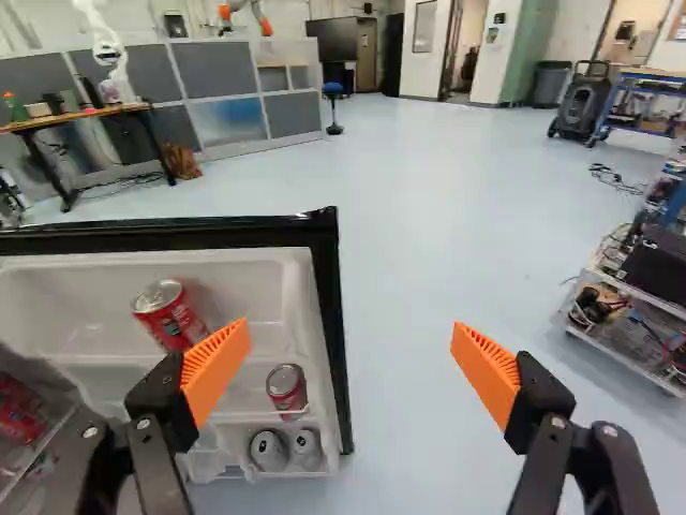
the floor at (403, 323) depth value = 46.4in
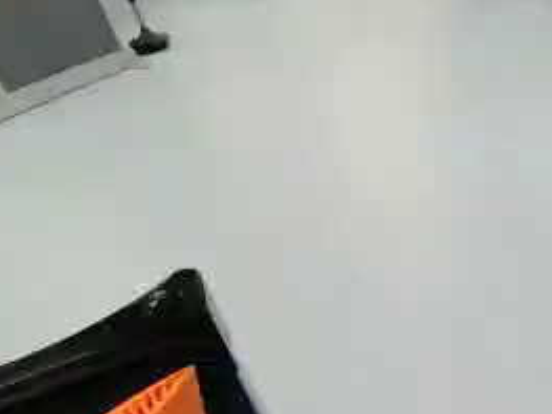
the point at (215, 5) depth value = 224.8in
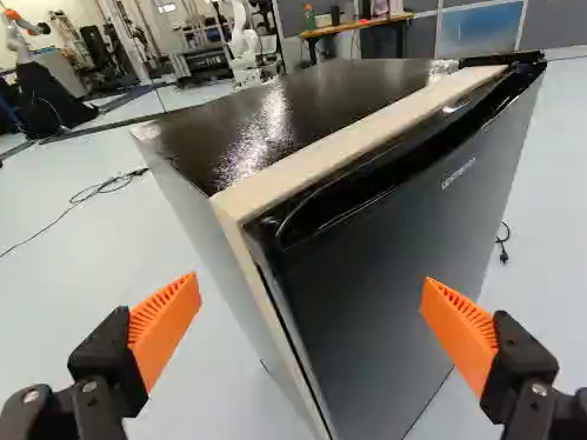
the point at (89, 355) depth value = 4.4in
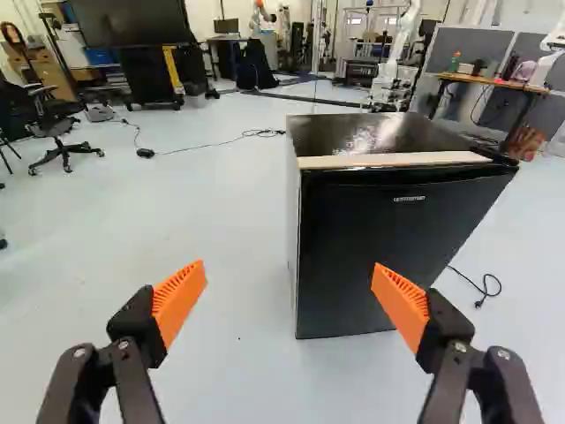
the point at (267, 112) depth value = 146.5in
